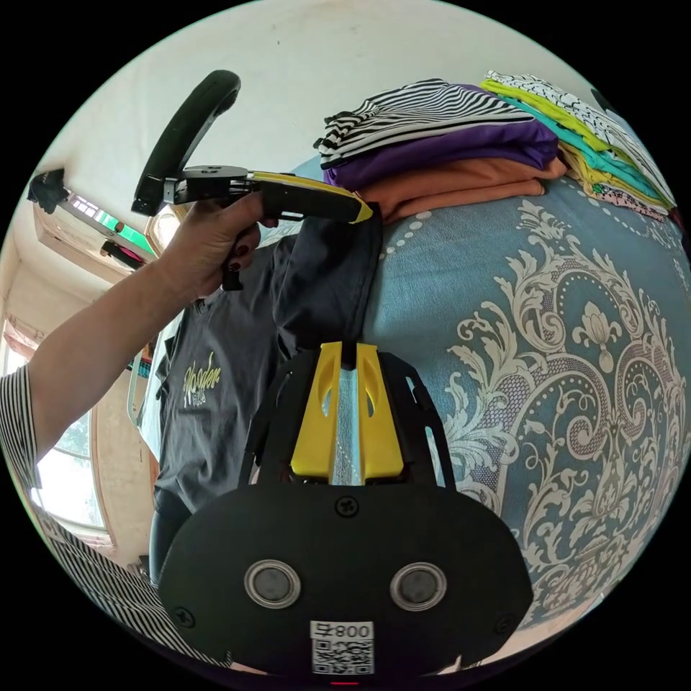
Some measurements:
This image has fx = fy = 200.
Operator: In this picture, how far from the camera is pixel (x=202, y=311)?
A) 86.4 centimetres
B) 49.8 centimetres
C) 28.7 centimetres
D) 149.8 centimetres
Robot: B
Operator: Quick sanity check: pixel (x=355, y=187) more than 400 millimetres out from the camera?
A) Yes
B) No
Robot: B
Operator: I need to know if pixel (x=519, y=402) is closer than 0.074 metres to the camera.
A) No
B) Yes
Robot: A
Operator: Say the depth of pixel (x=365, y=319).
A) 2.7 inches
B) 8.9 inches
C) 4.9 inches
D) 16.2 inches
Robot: B
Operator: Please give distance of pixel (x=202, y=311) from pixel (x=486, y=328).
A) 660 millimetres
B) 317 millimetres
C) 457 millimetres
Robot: A
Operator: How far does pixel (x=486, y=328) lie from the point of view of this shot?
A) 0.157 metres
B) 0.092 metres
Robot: A
